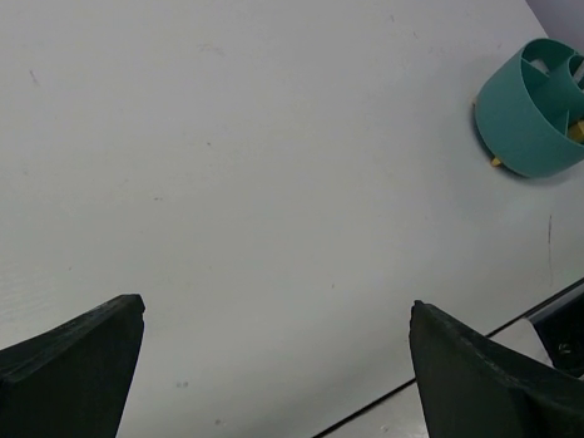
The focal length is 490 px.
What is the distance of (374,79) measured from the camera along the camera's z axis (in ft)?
1.942

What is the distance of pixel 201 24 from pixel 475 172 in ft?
1.162

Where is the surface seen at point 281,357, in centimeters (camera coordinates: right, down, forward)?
(-0.9, 11.8, 41.5)

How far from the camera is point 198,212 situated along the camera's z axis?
17.37 inches

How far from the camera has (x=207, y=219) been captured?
442mm

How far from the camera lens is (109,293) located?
1.265 feet

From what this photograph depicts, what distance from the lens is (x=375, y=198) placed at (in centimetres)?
52.1

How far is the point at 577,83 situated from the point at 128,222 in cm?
51.1

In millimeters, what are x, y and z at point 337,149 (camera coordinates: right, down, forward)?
(48, -72, 529)

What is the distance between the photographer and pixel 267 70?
537 mm

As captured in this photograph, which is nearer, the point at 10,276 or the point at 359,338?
the point at 10,276

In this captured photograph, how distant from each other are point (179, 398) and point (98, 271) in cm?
11.9

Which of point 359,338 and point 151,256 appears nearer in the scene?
point 151,256

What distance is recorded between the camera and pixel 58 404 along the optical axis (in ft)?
0.315

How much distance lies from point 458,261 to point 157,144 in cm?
33.1

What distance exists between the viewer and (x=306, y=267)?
0.458 meters

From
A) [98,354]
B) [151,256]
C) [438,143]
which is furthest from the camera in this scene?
[438,143]

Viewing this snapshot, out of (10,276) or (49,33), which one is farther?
(49,33)

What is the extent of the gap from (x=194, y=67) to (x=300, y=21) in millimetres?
154

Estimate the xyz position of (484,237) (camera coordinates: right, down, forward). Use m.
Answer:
(0.219, 0.022, 0.558)

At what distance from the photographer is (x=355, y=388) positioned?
1.407 ft

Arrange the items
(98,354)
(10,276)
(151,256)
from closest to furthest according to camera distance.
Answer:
1. (98,354)
2. (10,276)
3. (151,256)

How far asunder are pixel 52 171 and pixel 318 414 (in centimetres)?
30.1
